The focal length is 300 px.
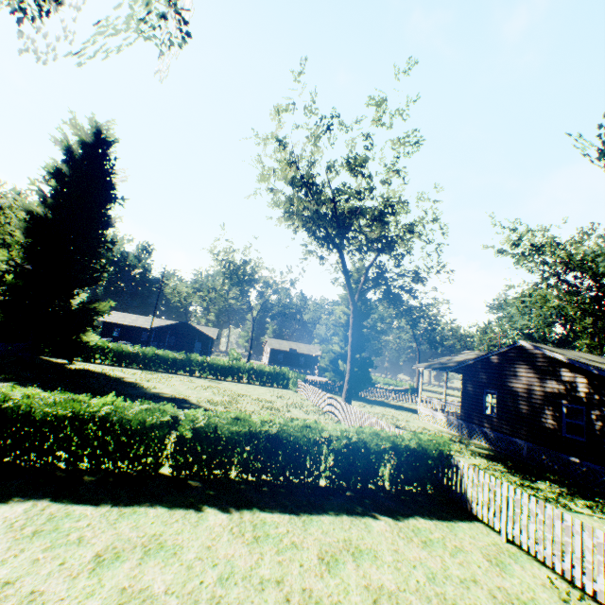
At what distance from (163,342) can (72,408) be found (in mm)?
55858

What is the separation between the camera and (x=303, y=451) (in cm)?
885

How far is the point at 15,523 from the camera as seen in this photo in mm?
5613

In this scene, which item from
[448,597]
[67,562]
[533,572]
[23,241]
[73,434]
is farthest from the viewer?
[23,241]

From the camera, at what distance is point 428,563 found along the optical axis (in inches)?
251

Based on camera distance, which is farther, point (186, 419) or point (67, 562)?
point (186, 419)

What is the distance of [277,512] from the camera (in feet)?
24.4

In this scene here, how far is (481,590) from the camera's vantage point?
5.81 meters

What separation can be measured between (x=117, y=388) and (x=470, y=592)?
19628mm

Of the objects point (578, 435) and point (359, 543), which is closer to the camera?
point (359, 543)

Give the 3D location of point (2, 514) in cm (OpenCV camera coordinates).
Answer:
(-574, 406, 579)

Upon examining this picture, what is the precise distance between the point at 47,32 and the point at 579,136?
20.6 meters

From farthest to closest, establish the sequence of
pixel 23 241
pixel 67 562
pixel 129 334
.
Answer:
pixel 129 334, pixel 23 241, pixel 67 562

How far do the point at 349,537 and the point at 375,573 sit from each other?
1.12 metres

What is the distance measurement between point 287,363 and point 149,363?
130 feet

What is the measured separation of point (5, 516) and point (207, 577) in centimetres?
415

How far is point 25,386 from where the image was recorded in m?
16.0

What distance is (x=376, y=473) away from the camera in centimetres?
926

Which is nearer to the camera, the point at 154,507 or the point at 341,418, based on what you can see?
the point at 154,507

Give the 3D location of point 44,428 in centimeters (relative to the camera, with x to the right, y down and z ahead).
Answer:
(-633, 310, 743)

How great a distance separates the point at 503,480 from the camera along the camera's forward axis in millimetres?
12867

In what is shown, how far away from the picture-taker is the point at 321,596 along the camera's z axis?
16.5 feet

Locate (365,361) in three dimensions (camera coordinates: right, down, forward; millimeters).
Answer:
(7319, 6879, 35219)
